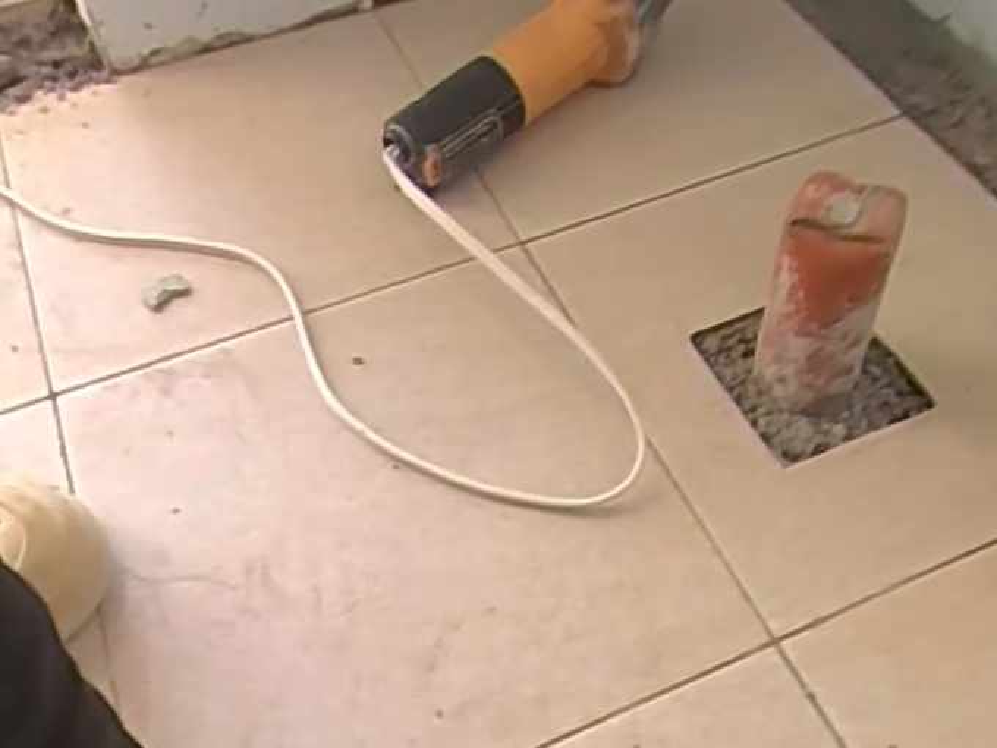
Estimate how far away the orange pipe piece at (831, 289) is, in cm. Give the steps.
Opposite edges: (856, 180), (788, 410)
Actual size: about 12.6 cm
Apparent size = sqrt((856 - 788)^2 + (410 - 180)^2) = 240 px
Focal length: about 1040 px
Distance = focal length * actual size / apparent size = 1040 * 12.6 / 240 = 54.6 cm
